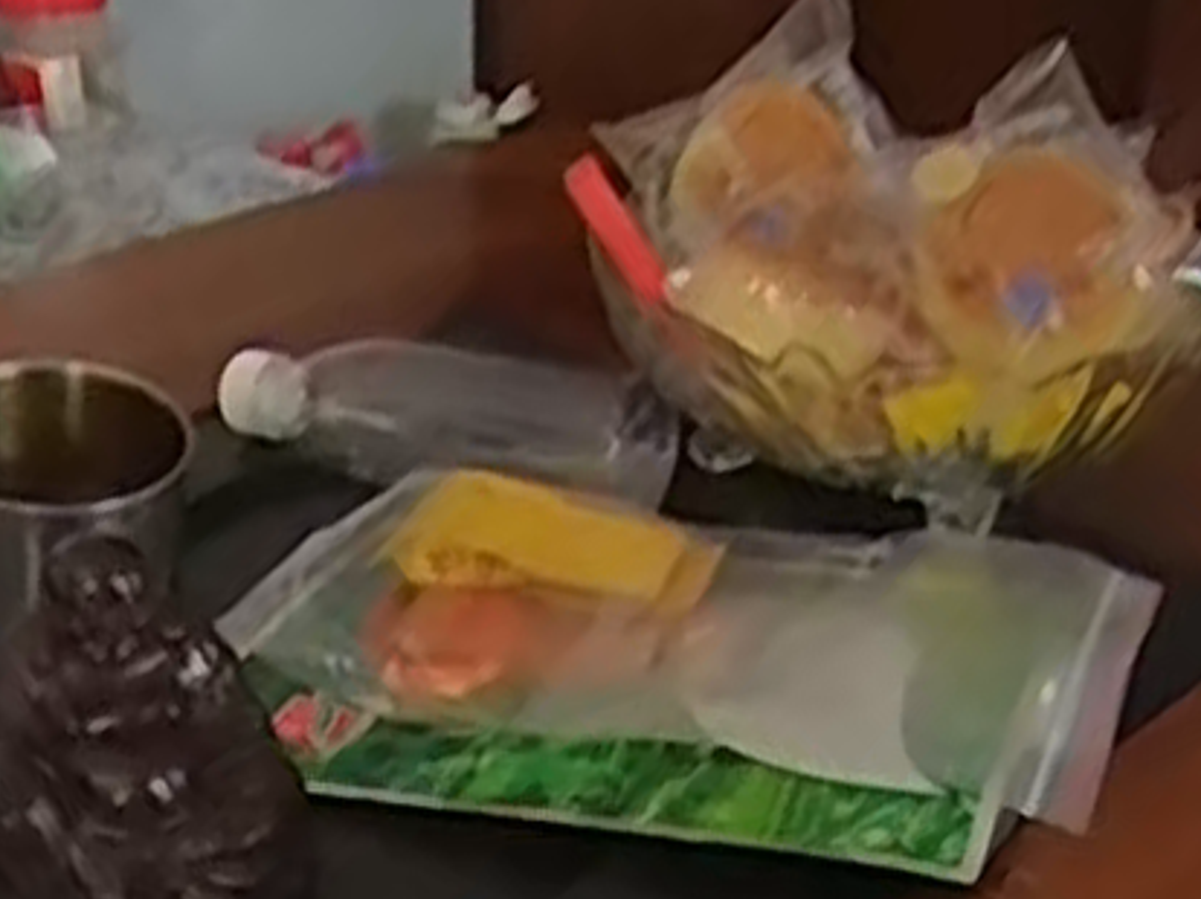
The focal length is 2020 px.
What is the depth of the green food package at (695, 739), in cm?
63.0
